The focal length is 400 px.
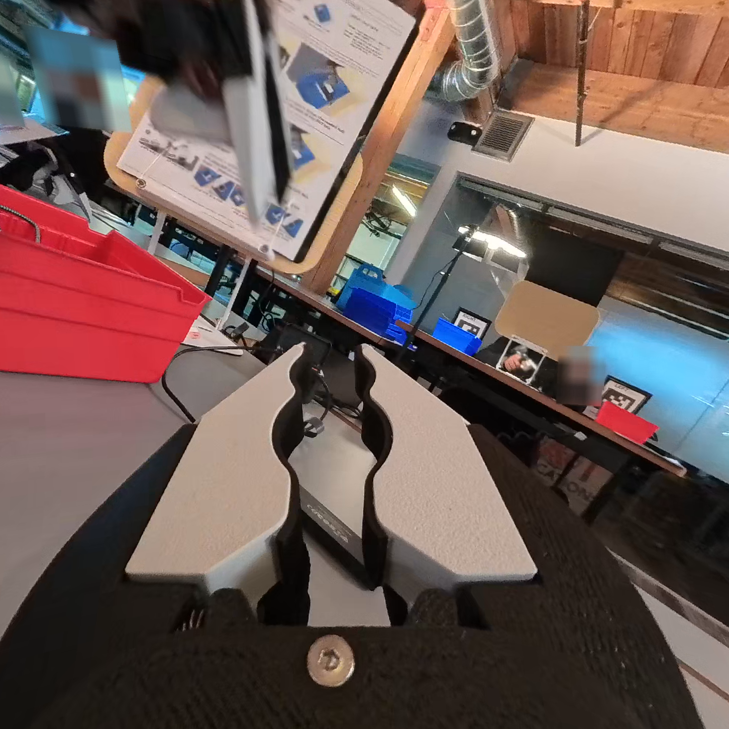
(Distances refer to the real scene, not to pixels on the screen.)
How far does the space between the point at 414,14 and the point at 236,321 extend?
340.6 centimetres

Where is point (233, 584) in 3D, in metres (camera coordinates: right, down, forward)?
(-0.022, 0.036, 0.062)

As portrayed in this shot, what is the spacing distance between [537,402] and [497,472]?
68.78 inches

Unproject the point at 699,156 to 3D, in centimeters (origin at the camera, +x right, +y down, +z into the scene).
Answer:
(254.5, -156.6, 338.4)

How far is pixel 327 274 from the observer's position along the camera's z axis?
3.252 metres

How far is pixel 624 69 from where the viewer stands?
3.540m

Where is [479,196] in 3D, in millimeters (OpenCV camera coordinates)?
(1132, -1655, 4239)

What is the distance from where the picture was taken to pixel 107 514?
2.72 inches

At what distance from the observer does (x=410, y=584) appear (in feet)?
0.227

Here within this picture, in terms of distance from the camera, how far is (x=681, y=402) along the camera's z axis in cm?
332.9

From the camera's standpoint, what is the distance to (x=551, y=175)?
12.554 ft

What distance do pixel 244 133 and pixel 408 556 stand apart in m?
0.208

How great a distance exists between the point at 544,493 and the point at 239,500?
0.059 meters

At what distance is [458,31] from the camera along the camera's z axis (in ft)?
8.827

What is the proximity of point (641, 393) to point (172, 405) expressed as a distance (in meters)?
2.678

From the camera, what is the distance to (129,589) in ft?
0.189

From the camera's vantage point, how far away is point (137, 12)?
0.588 feet
